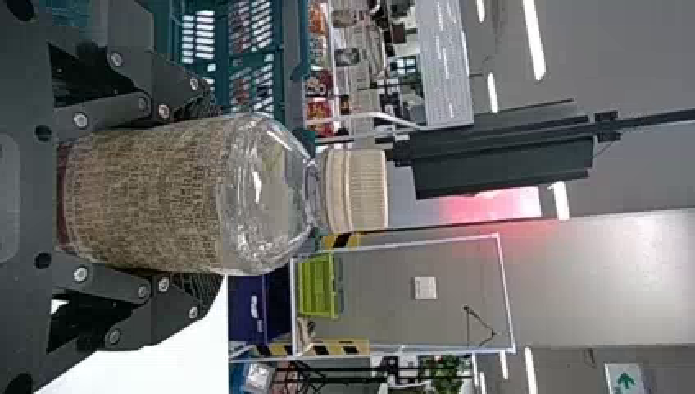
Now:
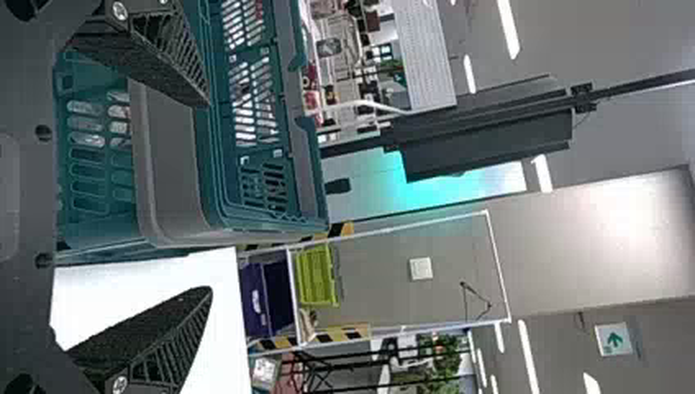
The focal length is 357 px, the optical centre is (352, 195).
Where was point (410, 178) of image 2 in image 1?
[420, 195]
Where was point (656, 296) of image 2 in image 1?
[675, 341]
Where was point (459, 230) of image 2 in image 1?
[468, 252]
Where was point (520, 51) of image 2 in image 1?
[546, 74]
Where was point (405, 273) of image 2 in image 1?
[409, 291]
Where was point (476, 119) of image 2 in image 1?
[492, 140]
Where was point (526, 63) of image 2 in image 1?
[552, 86]
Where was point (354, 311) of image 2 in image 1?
[353, 325]
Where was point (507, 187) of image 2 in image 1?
[522, 212]
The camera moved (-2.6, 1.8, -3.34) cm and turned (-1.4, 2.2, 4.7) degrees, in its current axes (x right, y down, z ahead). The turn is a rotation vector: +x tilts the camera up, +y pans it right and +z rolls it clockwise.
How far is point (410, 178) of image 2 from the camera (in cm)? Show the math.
Same point in image 1: (420, 195)
Lens distortion: small
Without the rotation = (420, 195) rotated by (1.4, -2.2, -4.7) degrees = (405, 181)
Disparity in x = 405 - 410 = -5 px, too small to triangulate
Depth by eye ≈ 159.3 cm
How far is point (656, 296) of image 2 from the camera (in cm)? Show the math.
Same point in image 1: (675, 341)
Lens distortion: small
Without the rotation = (675, 341) rotated by (1.4, -2.2, -4.7) degrees = (658, 301)
Disparity in y = 301 - 296 = 5 px, too small to triangulate
Depth by eye ≈ 190.4 cm
